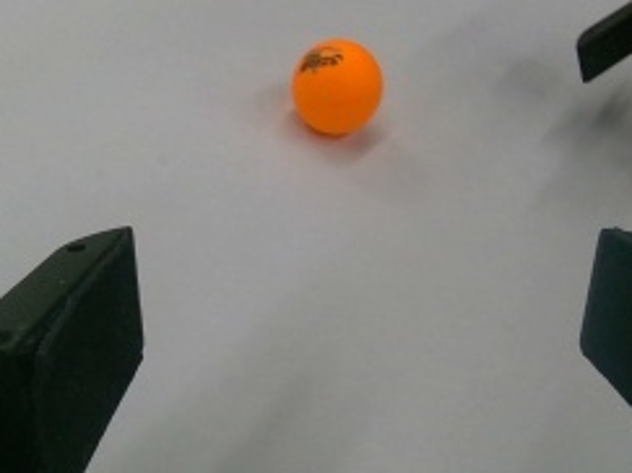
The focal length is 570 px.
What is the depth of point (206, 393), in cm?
17.0
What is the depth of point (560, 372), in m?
0.200
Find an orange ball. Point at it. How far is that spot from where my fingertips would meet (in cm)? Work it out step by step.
Where the fingertips would meet: at (354, 262), depth: about 11.2 cm
Orange ball: at (336, 76), depth: about 23.0 cm
Forward = object depth - fingertip depth = 23.0 - 11.2 = 11.8 cm
Right of the fingertips: about 0.3 cm
Down from the fingertips: about -7.4 cm
Distance = sqrt(forward^2 + right^2 + down^2) = sqrt(11.8^2 + 0.3^2 + (-7.4)^2) = 13.9 cm
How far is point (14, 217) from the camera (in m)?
0.197
